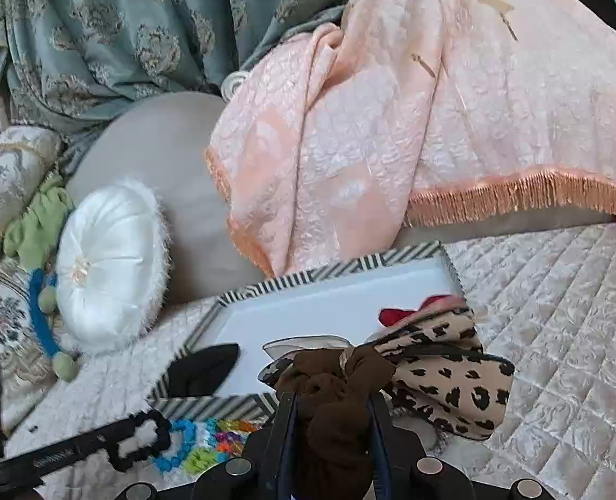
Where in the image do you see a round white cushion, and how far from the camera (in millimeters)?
(111, 266), 566 millimeters

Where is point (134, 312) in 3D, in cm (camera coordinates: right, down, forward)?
(-33.2, 10.3, 56.2)

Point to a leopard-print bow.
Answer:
(441,373)

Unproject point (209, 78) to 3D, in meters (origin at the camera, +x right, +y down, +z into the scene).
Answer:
(-0.279, -0.503, 0.829)

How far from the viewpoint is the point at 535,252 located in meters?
0.356

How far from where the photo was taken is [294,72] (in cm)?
53.2

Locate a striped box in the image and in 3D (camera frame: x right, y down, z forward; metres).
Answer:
[226, 400], at (-0.073, 0.128, 0.260)

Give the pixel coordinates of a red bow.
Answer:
[409,312]

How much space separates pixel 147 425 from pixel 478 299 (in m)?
0.370

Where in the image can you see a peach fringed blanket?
[430, 127]

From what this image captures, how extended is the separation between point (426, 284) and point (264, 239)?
0.300 m

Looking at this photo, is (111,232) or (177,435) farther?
(111,232)

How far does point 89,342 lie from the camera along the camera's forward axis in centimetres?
58.5

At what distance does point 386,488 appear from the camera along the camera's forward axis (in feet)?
0.209

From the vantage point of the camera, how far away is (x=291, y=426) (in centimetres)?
9.1

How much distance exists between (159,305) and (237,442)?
1.432 ft

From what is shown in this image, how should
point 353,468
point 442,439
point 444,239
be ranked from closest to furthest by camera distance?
point 353,468 → point 442,439 → point 444,239

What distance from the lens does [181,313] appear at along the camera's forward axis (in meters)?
0.622

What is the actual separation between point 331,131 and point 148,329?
19.44 inches

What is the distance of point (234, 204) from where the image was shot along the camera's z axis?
1.824 feet

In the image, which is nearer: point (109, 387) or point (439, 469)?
point (439, 469)

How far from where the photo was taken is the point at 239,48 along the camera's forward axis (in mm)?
774
